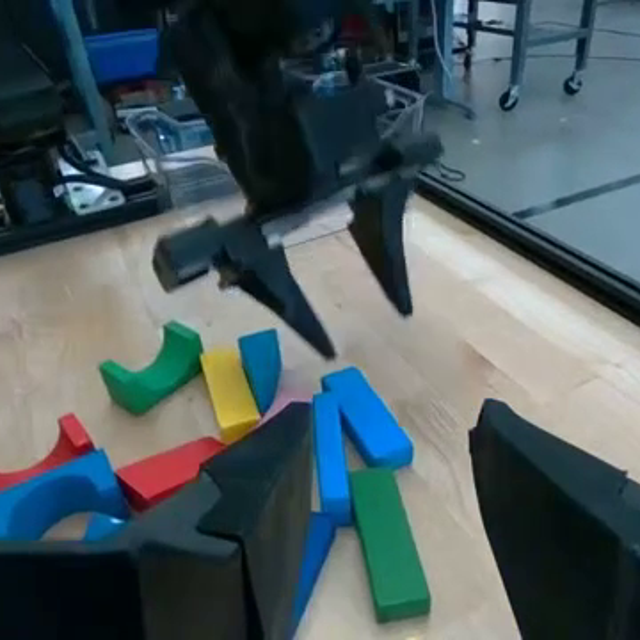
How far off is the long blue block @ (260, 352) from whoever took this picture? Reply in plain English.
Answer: The long blue block @ (260, 352) sits about 364mm away.
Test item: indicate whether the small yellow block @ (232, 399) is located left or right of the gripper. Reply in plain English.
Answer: Left, I think.
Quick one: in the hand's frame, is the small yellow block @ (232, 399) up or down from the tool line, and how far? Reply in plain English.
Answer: In the end effector's frame, the vertical correction needed to align with the small yellow block @ (232, 399) is 111mm down.
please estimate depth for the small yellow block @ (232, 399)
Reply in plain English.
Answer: About 350mm.
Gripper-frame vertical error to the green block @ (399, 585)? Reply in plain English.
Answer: The up/down offset of the green block @ (399, 585) from the tool axis, in gripper coordinates, is 139mm down.
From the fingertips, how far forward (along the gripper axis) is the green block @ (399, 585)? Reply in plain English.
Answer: Roughly 98mm ahead of the tips.
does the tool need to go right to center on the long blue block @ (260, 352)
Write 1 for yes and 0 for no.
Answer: 0
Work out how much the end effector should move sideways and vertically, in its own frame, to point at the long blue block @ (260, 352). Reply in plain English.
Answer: The sideways and vertical offset from the gripper's axis to the long blue block @ (260, 352) is 65mm left and 90mm down.
